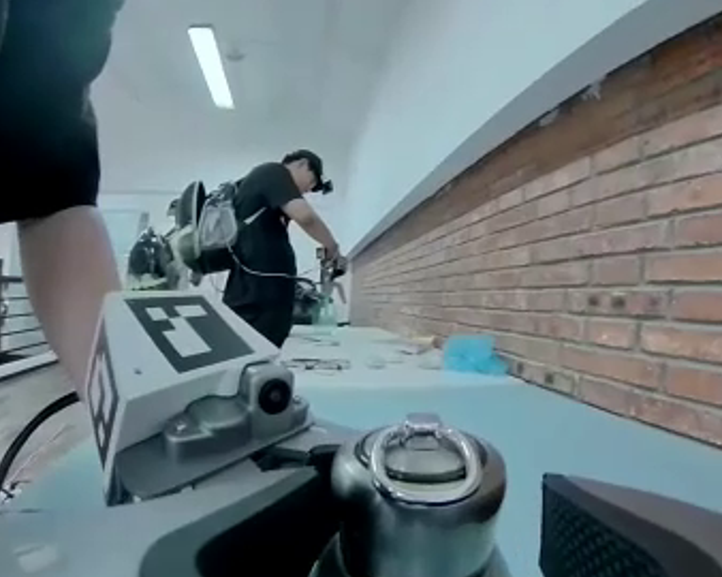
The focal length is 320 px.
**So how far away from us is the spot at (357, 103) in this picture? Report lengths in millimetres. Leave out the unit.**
3359

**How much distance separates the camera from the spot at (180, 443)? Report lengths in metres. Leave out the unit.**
0.12

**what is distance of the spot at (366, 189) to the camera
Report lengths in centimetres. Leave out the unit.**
245

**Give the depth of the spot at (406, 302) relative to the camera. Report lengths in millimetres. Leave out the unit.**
1664

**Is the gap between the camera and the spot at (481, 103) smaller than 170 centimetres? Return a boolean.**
True

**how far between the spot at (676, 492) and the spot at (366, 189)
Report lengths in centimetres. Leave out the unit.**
248

